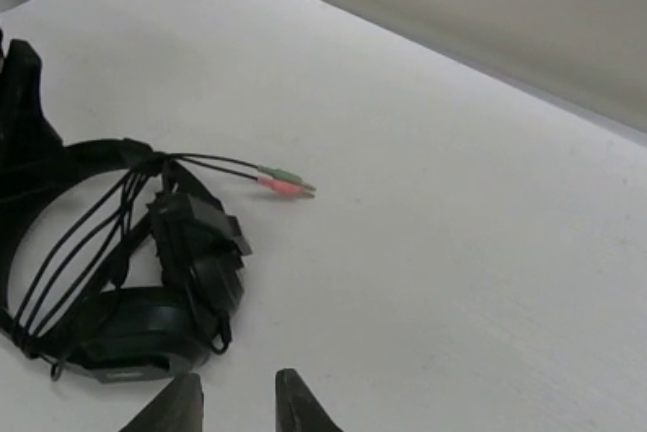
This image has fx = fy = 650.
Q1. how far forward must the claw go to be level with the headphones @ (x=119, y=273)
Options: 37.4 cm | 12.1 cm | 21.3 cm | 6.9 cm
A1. 21.3 cm

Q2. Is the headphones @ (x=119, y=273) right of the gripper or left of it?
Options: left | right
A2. left

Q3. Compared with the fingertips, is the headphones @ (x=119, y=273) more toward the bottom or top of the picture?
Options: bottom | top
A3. top

